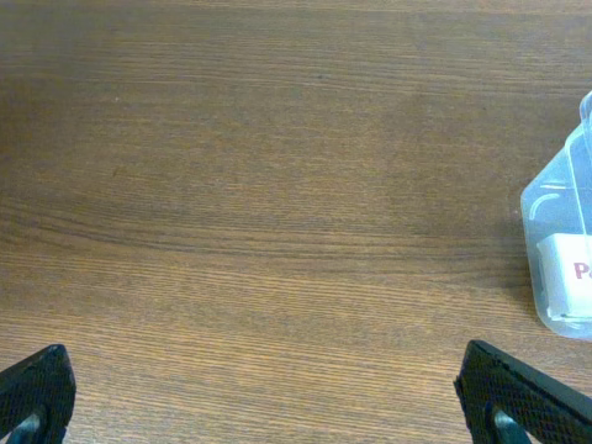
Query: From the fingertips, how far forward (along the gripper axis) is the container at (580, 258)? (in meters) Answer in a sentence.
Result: Only counting the approach direction, the container at (580, 258) is forward of the fingertip plane by 0.147 meters.
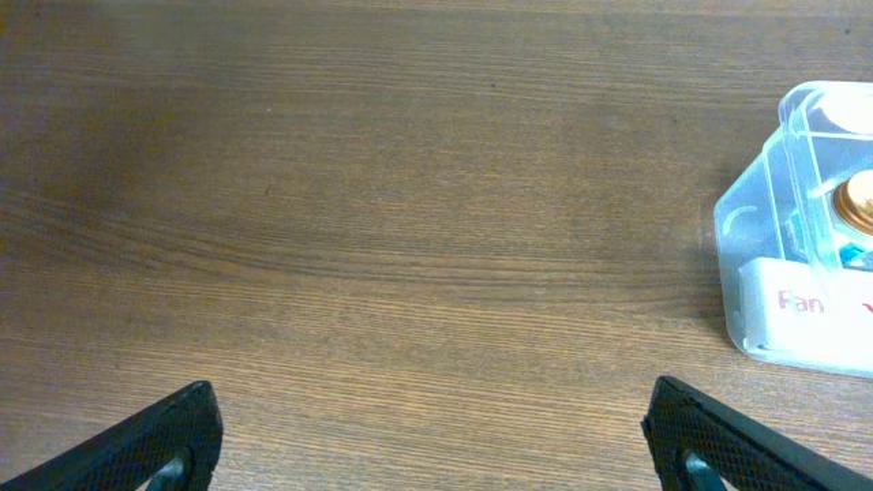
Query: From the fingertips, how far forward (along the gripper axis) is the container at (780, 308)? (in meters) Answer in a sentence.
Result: Only counting the approach direction, the container at (780, 308) is forward of the fingertip plane by 0.137 meters.
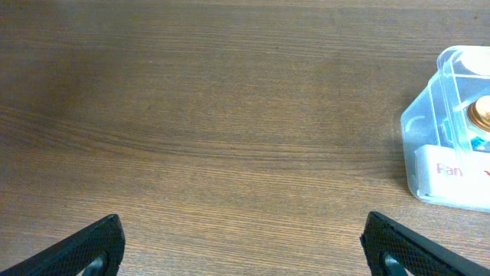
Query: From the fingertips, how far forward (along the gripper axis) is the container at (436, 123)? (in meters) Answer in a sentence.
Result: Only counting the approach direction, the container at (436, 123) is forward of the fingertip plane by 0.160 meters.
